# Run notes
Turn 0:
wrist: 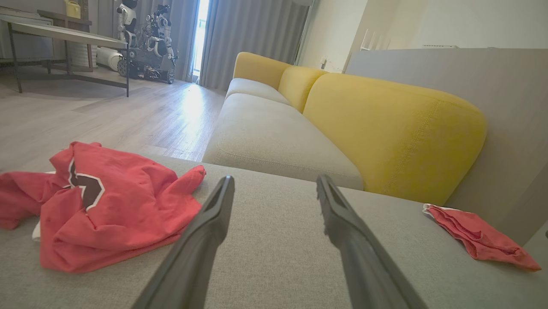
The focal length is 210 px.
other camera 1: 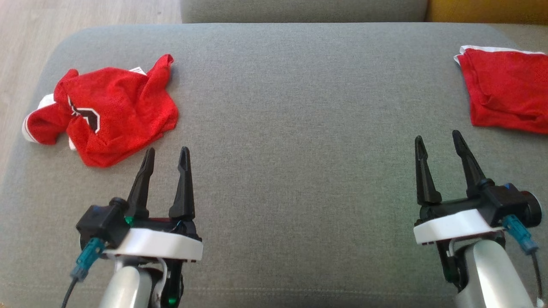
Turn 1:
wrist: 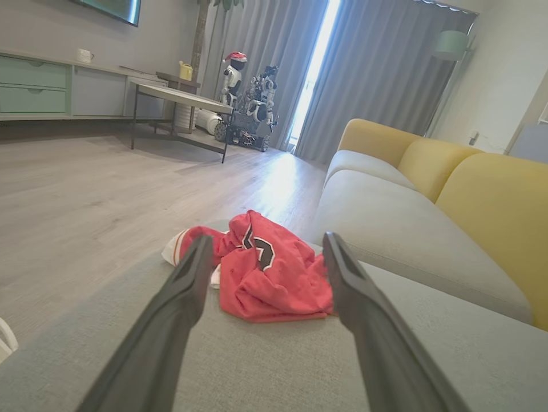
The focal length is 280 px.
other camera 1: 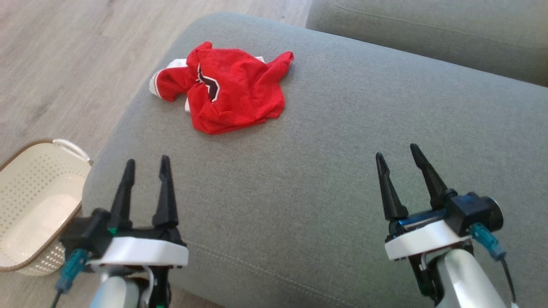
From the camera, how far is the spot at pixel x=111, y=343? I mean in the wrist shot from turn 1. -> about 0.25 m
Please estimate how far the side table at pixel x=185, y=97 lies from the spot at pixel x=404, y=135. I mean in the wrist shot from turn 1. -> about 2.08 m
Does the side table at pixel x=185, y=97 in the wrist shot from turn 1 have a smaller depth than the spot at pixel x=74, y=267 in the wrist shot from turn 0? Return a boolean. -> false
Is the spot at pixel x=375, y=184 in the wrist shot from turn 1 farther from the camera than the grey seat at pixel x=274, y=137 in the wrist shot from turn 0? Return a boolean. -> true
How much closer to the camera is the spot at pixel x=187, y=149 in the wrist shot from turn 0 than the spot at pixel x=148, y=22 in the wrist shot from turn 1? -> 1.35 m
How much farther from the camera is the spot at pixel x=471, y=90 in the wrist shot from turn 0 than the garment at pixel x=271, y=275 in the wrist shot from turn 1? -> 0.47 m
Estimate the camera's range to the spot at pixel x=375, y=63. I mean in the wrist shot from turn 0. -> about 1.44 m
